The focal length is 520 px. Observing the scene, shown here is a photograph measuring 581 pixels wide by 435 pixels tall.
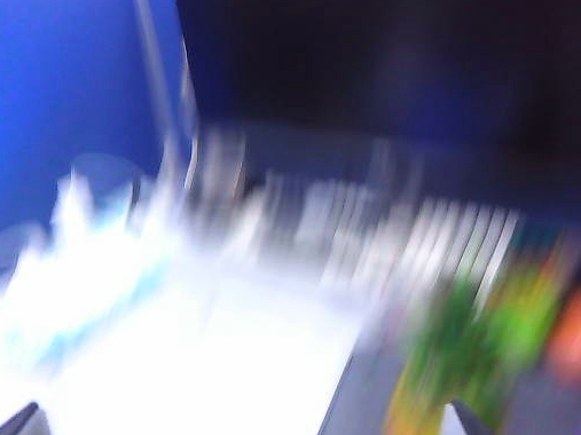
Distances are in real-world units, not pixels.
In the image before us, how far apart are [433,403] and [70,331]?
1.620 ft

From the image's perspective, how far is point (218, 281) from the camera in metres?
0.879

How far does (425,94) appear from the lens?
64.9cm

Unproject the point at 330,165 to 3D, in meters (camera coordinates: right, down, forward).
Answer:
(0.059, -0.076, 0.759)

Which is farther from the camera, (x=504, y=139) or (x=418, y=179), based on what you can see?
(x=418, y=179)

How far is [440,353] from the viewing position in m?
0.424

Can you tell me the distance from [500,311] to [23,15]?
2.716 ft

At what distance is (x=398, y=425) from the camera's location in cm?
46.3

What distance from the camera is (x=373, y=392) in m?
0.618

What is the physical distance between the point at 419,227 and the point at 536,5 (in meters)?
0.400

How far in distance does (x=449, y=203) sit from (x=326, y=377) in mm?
282

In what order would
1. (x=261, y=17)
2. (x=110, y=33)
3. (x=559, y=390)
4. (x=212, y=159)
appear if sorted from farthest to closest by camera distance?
(x=110, y=33) > (x=212, y=159) > (x=261, y=17) > (x=559, y=390)

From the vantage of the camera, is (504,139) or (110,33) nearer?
(504,139)

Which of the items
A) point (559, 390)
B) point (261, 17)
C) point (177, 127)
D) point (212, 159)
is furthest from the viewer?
point (177, 127)

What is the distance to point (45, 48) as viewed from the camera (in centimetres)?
86.3

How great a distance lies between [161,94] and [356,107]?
0.555 metres

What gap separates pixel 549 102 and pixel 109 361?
2.123 ft

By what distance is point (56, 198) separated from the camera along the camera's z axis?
0.938m

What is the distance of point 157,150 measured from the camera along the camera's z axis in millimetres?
1148

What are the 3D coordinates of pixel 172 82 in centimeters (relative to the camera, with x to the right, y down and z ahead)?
(-24.8, -28.4, 109.5)

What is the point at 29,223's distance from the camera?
900 mm

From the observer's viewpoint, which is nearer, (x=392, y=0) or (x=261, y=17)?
(x=392, y=0)

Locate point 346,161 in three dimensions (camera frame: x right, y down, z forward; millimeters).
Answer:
(81, -80, 745)
